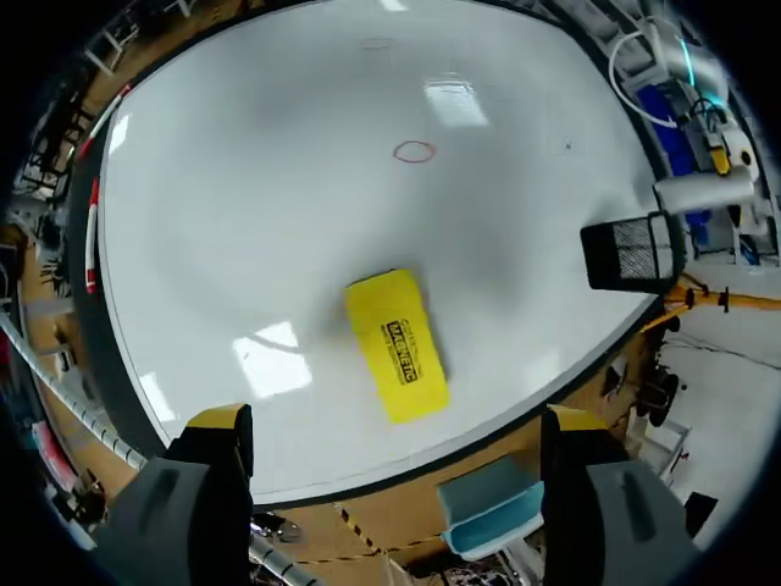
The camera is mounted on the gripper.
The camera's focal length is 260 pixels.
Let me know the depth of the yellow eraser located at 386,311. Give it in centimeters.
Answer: Roughly 16.9 cm
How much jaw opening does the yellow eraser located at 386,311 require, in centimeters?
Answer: Roughly 4.6 cm
